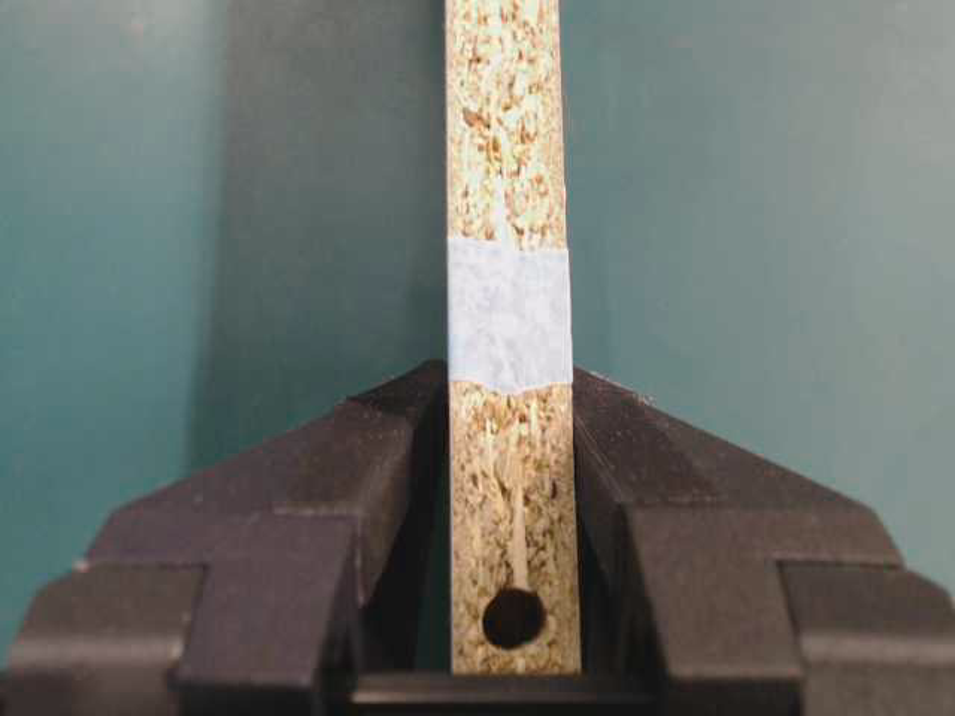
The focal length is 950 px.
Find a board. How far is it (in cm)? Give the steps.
Pixel: (508, 179)
Edge pixels: (448, 339), (570, 338)
Apparent size = sqrt((570 - 448)^2 + (339 - 338)^2) = 122 px
True size ≈ 1.6 cm
Depth = focal length * true size / apparent size = 950 * 1.6 / 122 = 12.5 cm
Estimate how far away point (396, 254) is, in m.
0.166
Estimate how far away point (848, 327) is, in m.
0.168
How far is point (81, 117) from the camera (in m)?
0.172
